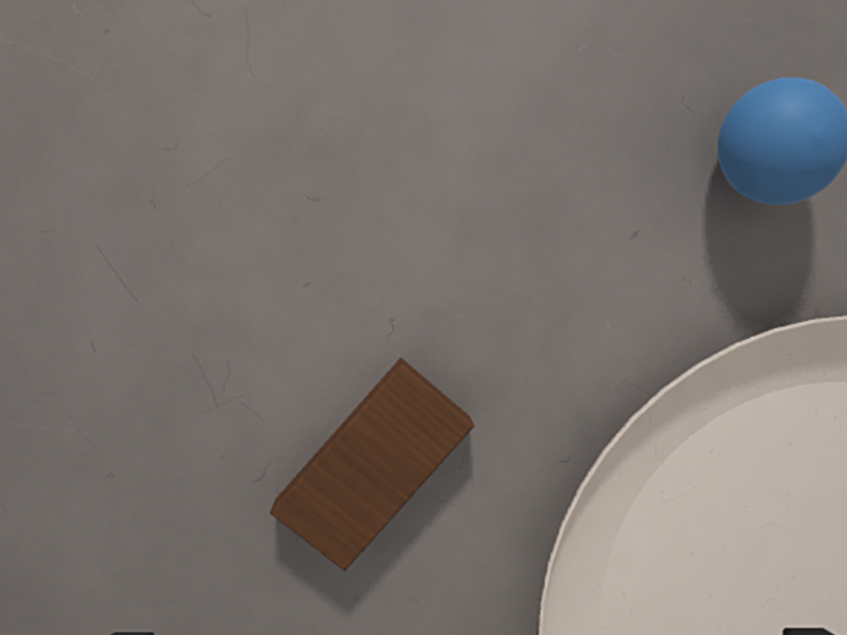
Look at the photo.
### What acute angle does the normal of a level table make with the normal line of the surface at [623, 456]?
23 degrees

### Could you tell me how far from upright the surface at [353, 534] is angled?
90 degrees

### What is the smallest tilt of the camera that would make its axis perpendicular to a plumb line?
83 degrees

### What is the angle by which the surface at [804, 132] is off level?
12 degrees

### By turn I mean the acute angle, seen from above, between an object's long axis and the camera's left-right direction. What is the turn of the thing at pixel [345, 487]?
49 degrees

